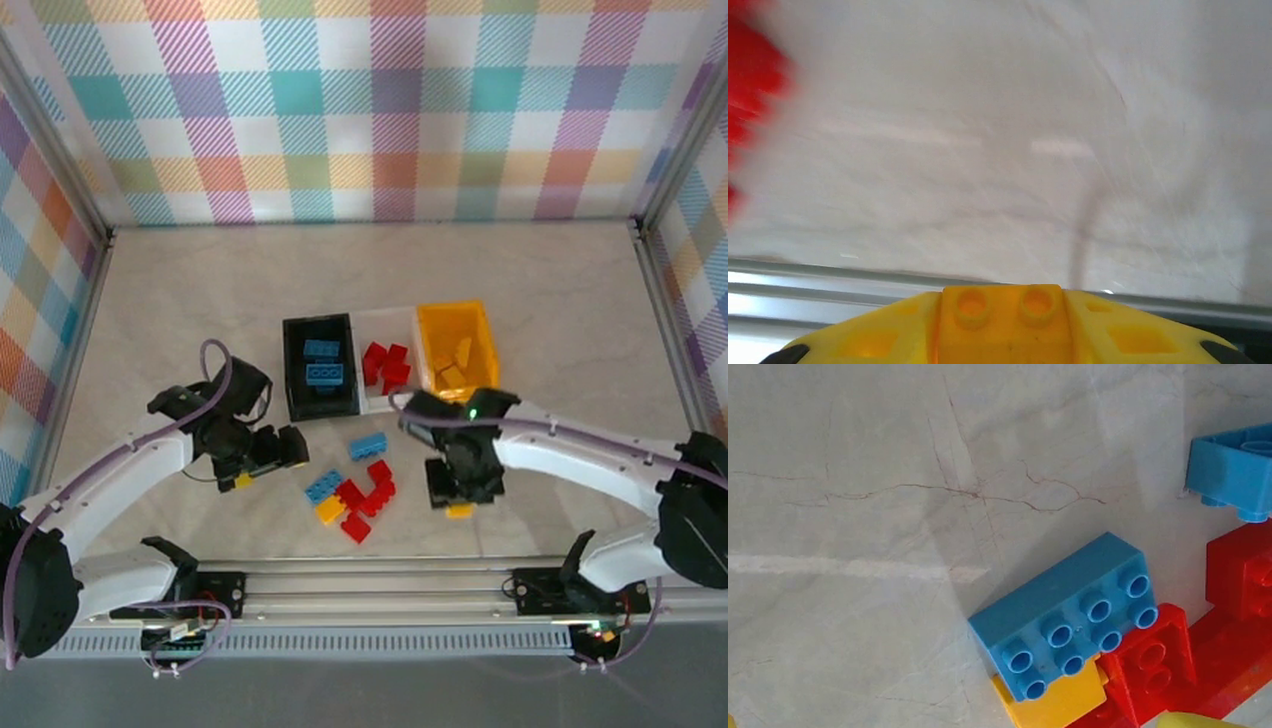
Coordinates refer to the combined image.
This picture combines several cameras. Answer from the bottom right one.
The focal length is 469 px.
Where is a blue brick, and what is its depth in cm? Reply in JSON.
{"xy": [1073, 619], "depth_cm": 16.2}
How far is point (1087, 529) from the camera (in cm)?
17.2
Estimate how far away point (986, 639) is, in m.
0.159
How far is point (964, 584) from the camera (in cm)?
16.4
